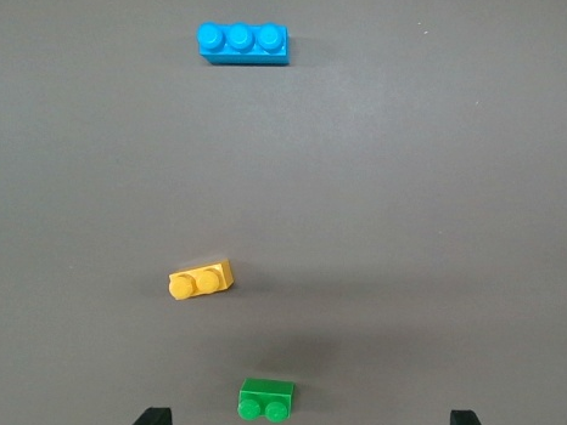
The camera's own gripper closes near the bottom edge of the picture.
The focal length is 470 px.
1. How far off is the block at column 240, row 43 from whoever took this picture, in cm?
It's about 50.1 cm away.
2. How far back from the lens is the green brick at column 268, row 398, in cm?
Roughly 56.4 cm.
3. Tell me if the block at column 240, row 43 is further right than the fingers. Yes or no?
No.
4. The green brick at column 268, row 398 is on the left or the right of the end effector?
My answer: left.
